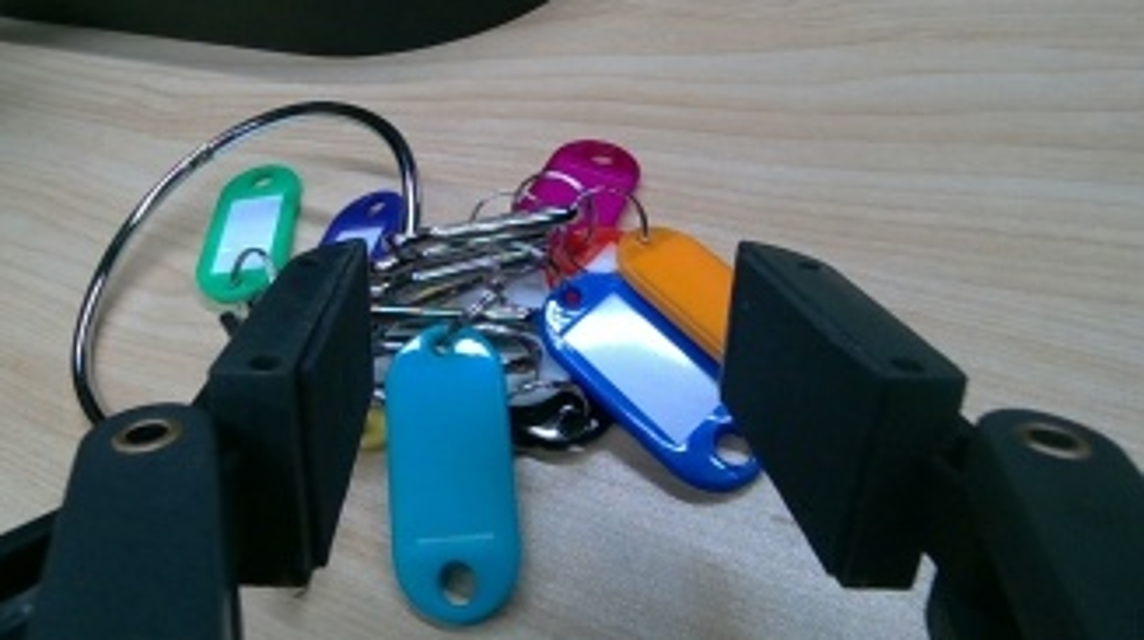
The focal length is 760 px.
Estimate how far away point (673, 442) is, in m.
0.130
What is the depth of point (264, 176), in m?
0.204
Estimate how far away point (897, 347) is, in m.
0.073
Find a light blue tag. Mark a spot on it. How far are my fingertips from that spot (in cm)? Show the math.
Where the fingertips would meet: at (548, 316), depth ≈ 11.2 cm
Light blue tag: at (449, 473), depth ≈ 12.4 cm
Ahead = object depth − fingertip depth = 12.4 − 11.2 = 1.2 cm
Right of the fingertips ≈ -1.5 cm
Down from the fingertips ≈ 2.6 cm
Distance = √(ahead² + right² + down²) = √(1.2² + (-1.5)² + 2.6²) = 3.2 cm
